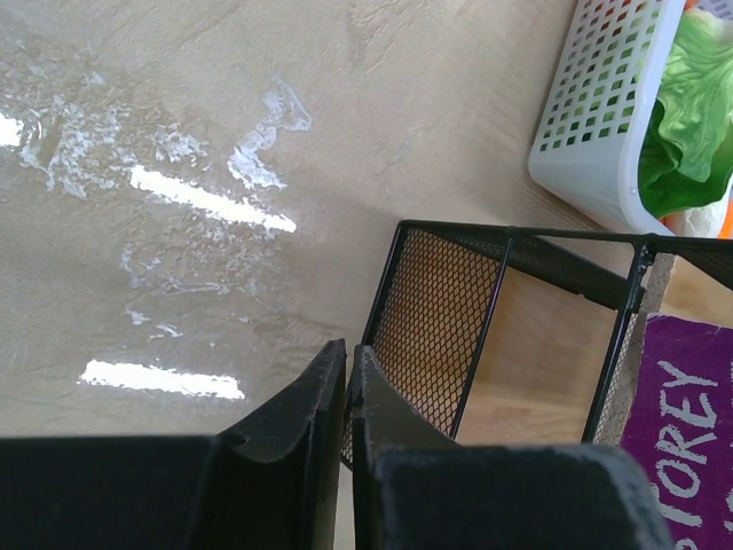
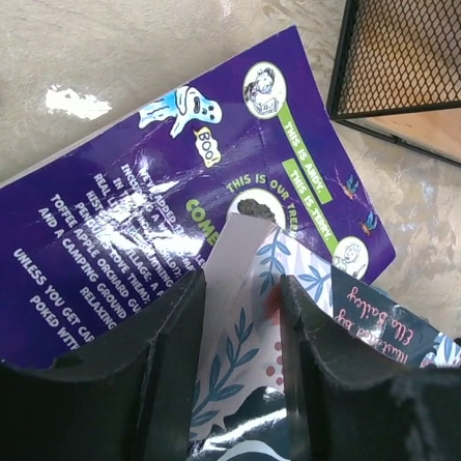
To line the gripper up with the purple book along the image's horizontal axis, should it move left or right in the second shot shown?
Left.
